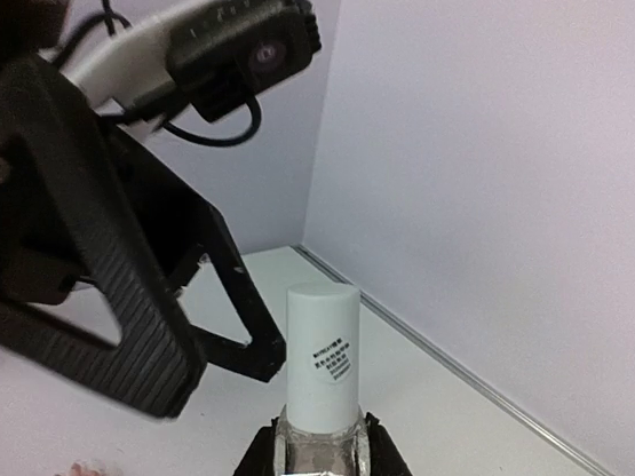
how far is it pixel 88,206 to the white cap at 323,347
Approximately 5.3 cm.
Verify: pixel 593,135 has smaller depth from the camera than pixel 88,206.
No.
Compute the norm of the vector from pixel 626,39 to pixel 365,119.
Approximately 49.7 cm.
